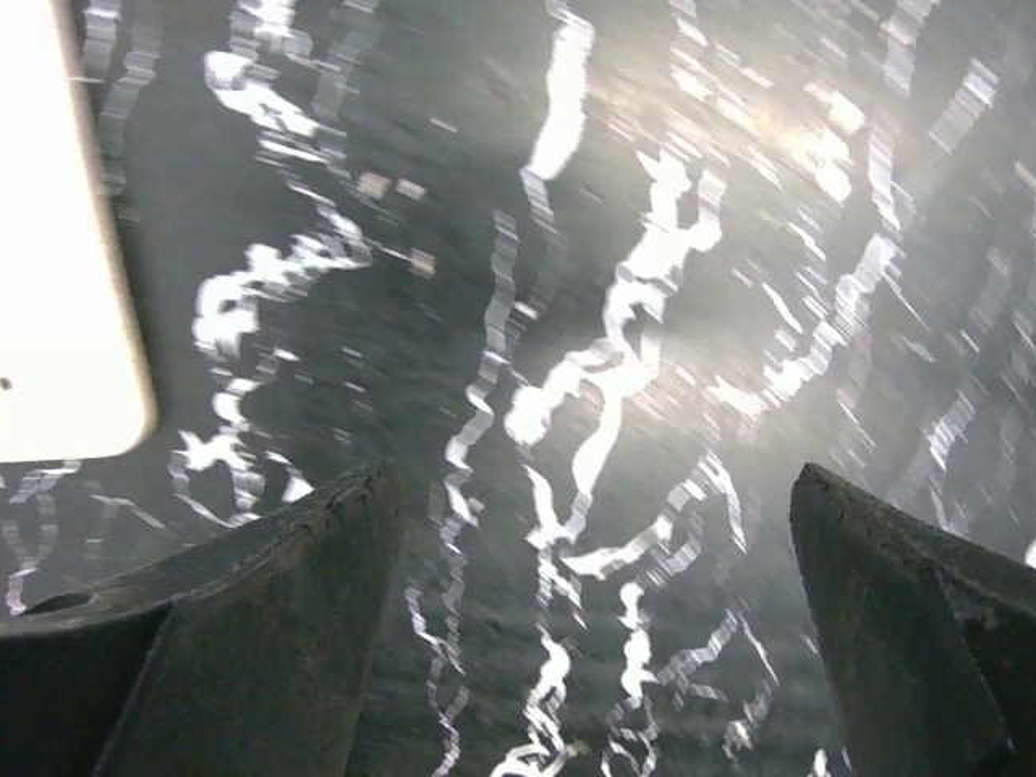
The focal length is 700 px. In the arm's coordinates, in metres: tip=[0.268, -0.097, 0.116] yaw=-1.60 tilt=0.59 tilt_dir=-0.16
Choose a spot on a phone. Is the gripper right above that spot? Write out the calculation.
Phone: at (44, 395)
Going straight down, the gripper lands at: (573, 364)
Error right in the image ≈ -0.175 m
Error up in the image ≈ -0.005 m
Image right, in the arm's axes = (cos(yaw), sin(yaw)) = (cos(-1.60), sin(-1.60)) = (-0.029, -1.000)
Image up, in the arm's axes = (-sin(yaw), cos(yaw)) = (1.000, -0.029)
Move = error right × image right + error up × image up = -0.175 × (-0.029, -1.000) + (-0.005) × (1.000, -0.029) = (0.000, 0.175) m
Goal = tip + move = (0.268, -0.097) + (0.000, 0.175) = (0.268, 0.078) m
Length of the move = √(0.000² + 0.175²) = 0.175 m
Lined up (within 0.02 m)? 0.175 ≥ 0.02, so no
